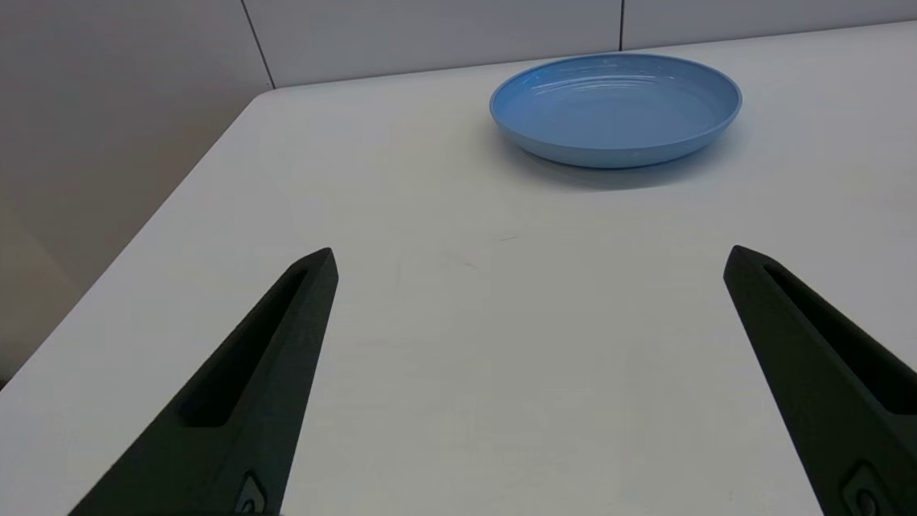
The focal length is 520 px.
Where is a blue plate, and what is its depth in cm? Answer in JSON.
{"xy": [617, 110], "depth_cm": 45.2}
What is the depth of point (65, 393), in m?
0.268
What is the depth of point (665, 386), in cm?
23.6
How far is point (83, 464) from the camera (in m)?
0.234
